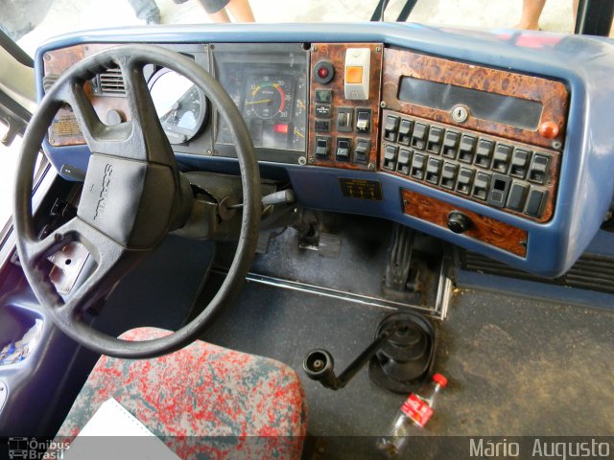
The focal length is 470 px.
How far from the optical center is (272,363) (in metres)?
1.13

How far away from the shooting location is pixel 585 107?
0.82m

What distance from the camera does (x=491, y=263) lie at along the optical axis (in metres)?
1.57

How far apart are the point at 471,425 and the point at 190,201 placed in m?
1.07

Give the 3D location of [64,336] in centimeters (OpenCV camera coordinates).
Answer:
(-68, 30, 131)

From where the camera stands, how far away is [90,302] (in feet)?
2.96

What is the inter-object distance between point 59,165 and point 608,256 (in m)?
1.74

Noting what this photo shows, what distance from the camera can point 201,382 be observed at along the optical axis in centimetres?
111

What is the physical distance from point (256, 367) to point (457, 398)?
704mm

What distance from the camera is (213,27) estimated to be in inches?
45.5

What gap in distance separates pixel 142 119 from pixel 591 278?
54.3 inches

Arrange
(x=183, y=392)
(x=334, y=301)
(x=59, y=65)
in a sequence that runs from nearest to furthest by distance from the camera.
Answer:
(x=183, y=392) → (x=59, y=65) → (x=334, y=301)

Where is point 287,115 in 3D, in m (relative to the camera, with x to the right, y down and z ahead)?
(-0.05, -0.28, 1.14)

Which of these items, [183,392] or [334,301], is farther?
[334,301]

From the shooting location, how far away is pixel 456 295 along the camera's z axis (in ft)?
5.25

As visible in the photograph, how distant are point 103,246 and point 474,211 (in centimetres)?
78

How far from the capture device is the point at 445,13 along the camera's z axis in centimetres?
246

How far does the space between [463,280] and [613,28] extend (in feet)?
4.46

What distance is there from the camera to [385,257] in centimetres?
176

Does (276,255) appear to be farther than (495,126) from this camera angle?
Yes

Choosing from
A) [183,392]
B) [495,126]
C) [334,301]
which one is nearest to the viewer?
[495,126]

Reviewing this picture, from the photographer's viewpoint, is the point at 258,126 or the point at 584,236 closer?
the point at 584,236

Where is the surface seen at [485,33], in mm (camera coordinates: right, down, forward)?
(397, -437, 1033)
